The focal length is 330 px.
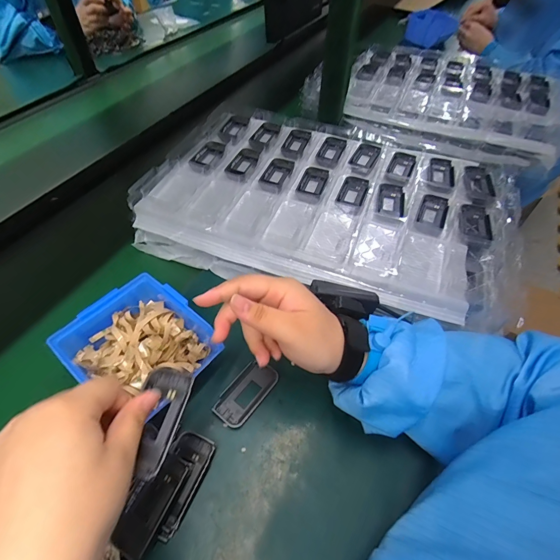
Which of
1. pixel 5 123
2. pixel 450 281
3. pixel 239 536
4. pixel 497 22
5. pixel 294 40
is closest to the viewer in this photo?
pixel 239 536

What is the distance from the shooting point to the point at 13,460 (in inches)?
6.61

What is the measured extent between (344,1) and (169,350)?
589 mm

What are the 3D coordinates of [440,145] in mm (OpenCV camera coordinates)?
(330, -276, 679)

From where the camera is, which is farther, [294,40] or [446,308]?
[294,40]

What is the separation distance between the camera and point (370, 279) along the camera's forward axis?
39.2 centimetres

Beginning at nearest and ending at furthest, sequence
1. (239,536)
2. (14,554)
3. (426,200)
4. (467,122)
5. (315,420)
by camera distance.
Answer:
(14,554) < (239,536) < (315,420) < (426,200) < (467,122)

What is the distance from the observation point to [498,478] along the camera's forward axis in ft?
0.766

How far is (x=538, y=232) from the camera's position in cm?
150.6

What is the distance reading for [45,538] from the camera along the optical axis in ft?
0.495

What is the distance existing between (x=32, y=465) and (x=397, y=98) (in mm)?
783

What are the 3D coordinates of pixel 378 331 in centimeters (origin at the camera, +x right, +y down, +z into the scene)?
(9.2, 4.8, 30.8)

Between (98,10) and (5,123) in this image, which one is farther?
(98,10)

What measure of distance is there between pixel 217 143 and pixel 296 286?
368mm

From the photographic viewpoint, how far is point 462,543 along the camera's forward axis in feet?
0.712

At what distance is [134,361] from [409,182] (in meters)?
0.449

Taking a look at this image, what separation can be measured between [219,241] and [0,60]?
1.097 meters

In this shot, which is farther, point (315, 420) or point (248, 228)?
point (248, 228)

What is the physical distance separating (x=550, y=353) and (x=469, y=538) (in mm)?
185

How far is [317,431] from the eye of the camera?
349 millimetres

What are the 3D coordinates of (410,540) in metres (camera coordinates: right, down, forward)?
(0.095, 0.189, 0.241)

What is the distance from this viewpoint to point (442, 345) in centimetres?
32.1

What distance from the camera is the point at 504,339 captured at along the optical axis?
356mm
